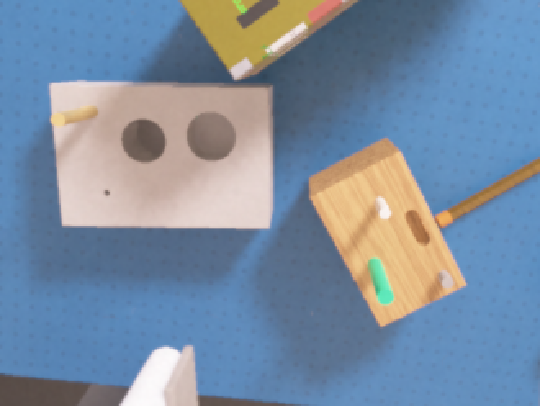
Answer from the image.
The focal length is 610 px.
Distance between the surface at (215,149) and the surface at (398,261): 15 centimetres
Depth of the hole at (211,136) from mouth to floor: 2 centimetres
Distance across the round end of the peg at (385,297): 1 centimetre
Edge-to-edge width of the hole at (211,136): 3 centimetres
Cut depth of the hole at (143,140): 4 centimetres
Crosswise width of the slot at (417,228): 1 centimetre
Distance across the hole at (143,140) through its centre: 3 centimetres
